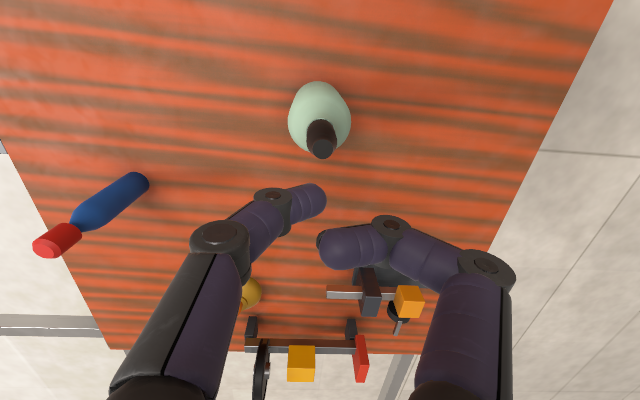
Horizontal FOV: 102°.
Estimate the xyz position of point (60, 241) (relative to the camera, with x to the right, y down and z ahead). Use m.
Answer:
(-0.266, 0.043, 0.267)

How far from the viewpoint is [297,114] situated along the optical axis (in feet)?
0.86

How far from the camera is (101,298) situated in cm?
52.3

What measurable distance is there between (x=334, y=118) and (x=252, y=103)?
153 millimetres

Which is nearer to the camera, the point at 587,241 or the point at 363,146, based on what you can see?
the point at 363,146

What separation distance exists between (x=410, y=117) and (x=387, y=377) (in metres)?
0.80

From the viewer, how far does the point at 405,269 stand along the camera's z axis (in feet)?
0.32

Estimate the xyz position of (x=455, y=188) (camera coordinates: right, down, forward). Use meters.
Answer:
(0.221, -0.019, 0.425)

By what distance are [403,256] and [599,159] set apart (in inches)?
66.91

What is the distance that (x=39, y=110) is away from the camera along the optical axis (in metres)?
0.35

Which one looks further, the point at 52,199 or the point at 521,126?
the point at 52,199

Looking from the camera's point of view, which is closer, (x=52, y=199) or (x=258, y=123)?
(x=258, y=123)

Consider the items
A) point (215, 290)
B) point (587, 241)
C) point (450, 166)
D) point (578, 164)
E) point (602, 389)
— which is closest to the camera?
point (215, 290)

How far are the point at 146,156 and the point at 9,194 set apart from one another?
1.44 metres

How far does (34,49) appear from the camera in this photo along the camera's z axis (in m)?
0.32

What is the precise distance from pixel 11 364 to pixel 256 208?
3.01m

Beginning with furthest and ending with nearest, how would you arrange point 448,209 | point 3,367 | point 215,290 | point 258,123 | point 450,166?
1. point 3,367
2. point 448,209
3. point 450,166
4. point 258,123
5. point 215,290

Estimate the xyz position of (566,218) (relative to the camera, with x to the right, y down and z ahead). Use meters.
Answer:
(1.294, 0.097, 1.369)

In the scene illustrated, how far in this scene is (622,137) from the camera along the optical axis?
1161 mm

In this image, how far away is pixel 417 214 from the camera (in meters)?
0.45

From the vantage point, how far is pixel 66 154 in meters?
0.38

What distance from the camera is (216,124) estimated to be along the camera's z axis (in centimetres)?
36.4

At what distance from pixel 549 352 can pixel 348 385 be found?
1.55 meters
